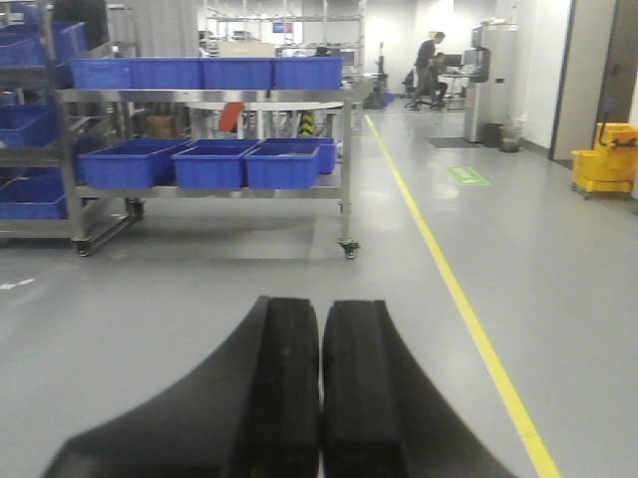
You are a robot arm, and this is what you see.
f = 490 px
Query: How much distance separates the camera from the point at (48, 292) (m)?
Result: 2.285 metres
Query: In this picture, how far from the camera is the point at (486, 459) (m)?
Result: 0.067 metres
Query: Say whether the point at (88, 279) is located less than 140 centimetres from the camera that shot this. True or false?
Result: false
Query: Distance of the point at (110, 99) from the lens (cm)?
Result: 251.6 centimetres
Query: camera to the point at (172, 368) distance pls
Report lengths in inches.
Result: 66.4 inches
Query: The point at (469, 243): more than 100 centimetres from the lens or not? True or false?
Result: true
